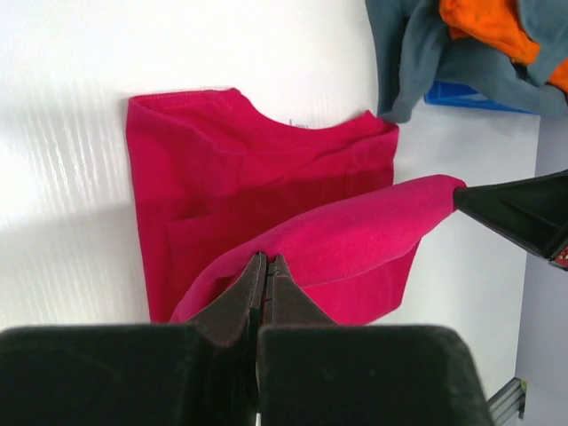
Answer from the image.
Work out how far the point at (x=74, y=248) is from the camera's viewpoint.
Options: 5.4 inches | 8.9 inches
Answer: 8.9 inches
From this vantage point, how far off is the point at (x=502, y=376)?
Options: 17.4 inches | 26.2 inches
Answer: 26.2 inches
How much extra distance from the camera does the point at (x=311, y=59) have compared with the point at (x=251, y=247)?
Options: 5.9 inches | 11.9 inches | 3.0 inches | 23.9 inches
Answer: 5.9 inches
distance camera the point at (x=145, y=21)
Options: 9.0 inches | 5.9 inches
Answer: 9.0 inches
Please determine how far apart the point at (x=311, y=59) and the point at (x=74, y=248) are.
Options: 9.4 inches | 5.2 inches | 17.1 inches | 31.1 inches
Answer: 9.4 inches
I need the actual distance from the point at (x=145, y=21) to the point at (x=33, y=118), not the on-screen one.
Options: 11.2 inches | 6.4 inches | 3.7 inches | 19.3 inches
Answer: 3.7 inches
